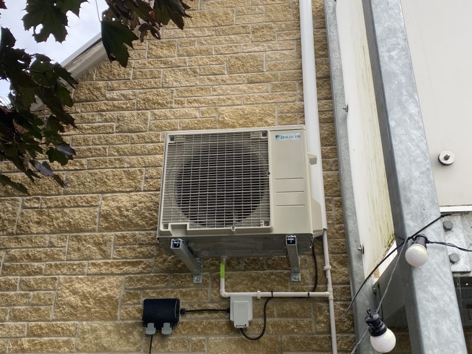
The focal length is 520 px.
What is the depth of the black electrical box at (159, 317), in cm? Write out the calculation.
Opposite edges: (142, 316), (180, 316)
True size ≈ 21.0 cm
Size in pixels = 180 - 142 = 38 px
Depth = focal length * true size / size in pixels = 520 * 21.0 / 38 = 287.4 cm
